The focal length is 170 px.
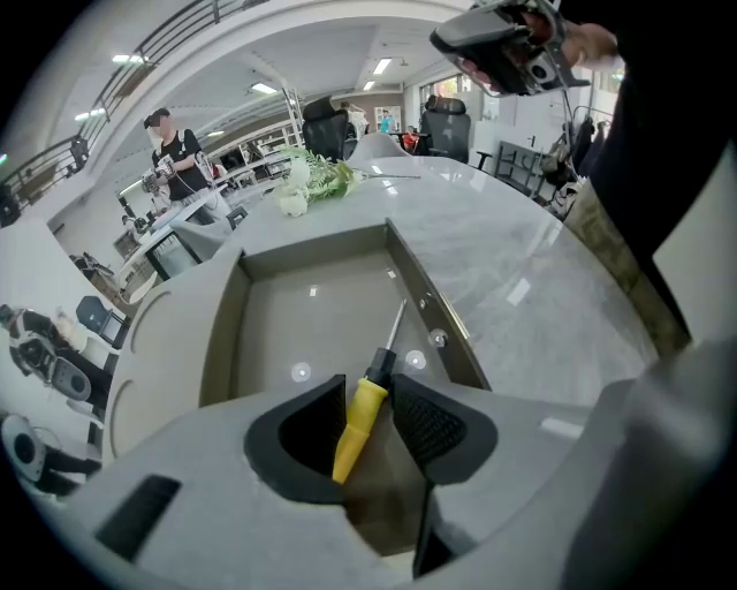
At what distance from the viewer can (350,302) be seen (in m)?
0.158

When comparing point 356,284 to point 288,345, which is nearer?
point 288,345

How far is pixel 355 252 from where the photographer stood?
7.60 inches

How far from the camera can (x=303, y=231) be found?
261 mm

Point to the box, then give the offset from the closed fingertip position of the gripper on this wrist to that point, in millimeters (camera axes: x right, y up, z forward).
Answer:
[311,311], offset (-62, 33, 46)

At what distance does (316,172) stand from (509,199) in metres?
0.408

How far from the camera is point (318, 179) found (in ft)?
0.977

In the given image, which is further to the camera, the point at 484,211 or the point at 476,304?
the point at 484,211

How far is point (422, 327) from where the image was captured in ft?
0.449

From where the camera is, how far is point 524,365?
106mm

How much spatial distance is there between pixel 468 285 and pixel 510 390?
4.05 inches

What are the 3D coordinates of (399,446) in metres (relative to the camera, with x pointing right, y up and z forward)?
(0.020, -0.106, 0.093)

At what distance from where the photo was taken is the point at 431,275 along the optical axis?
0.574 ft

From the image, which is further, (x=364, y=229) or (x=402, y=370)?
(x=364, y=229)

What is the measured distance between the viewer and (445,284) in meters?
0.166

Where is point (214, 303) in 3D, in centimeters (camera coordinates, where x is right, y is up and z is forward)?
(-12.6, -1.1, 11.4)

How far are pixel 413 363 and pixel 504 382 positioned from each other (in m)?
0.074

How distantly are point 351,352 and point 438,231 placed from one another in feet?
0.641
